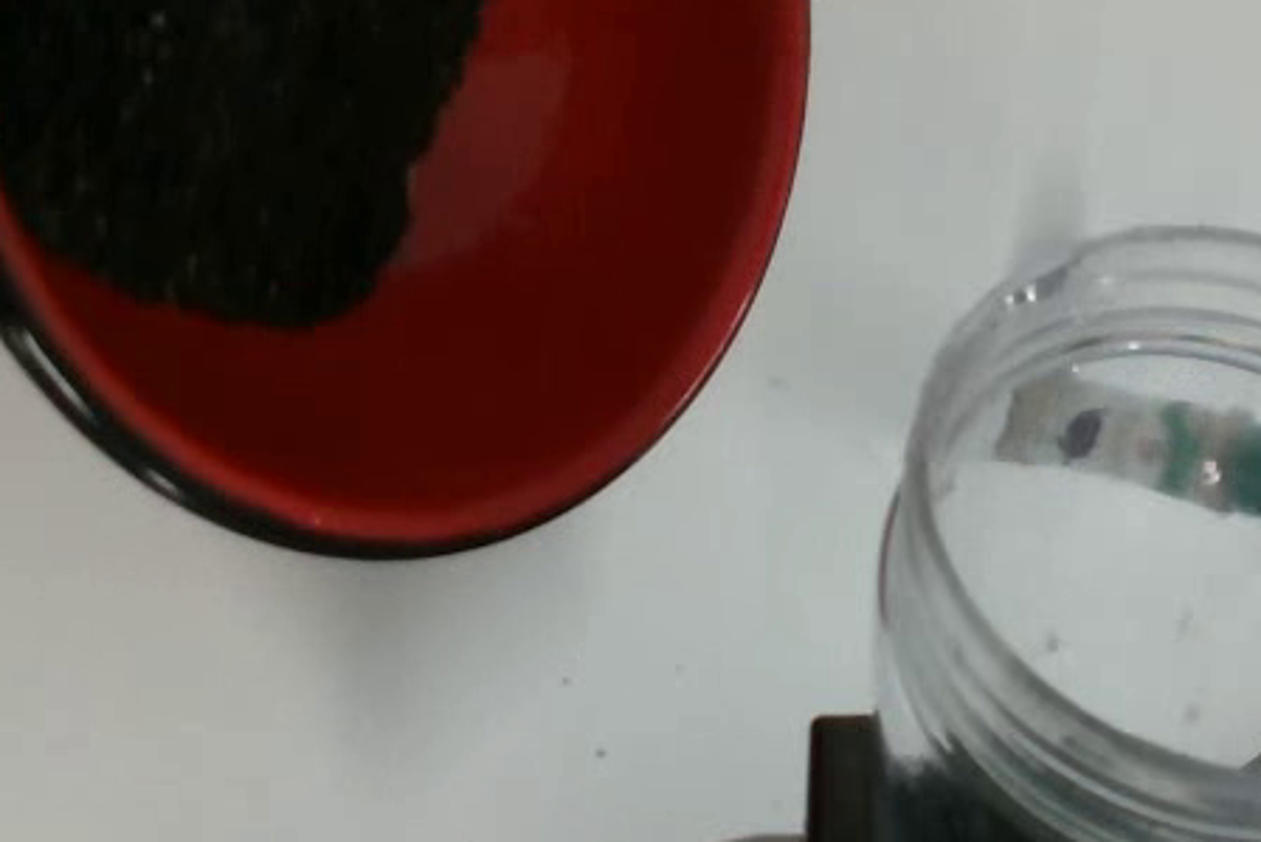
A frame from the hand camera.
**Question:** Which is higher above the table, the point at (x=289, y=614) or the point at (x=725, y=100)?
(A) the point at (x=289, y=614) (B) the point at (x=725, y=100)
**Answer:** B

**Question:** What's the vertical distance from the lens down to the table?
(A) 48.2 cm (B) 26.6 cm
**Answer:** B

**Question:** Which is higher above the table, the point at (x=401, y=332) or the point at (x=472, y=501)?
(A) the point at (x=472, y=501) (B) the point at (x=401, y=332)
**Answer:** A

